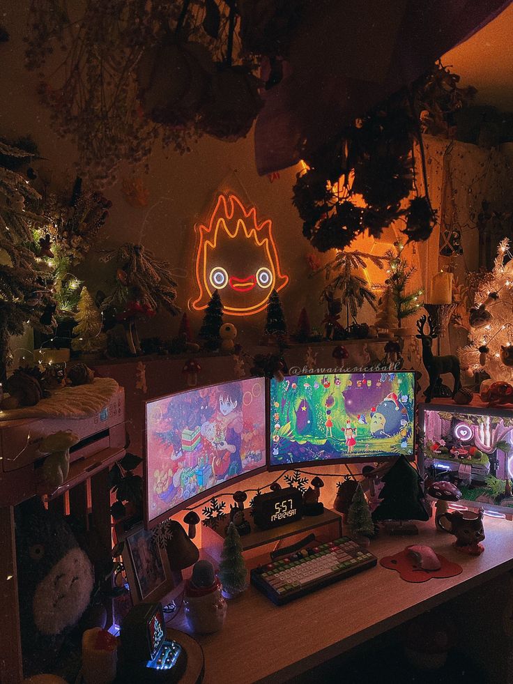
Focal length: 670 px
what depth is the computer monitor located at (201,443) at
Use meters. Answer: ~1.821 m
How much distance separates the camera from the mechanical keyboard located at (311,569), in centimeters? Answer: ~175.5 cm
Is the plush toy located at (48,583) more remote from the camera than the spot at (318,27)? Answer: yes
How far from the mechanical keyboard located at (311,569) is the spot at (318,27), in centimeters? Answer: ~135.7 cm
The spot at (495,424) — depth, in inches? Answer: ~85.6 in
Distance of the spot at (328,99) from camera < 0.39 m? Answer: no
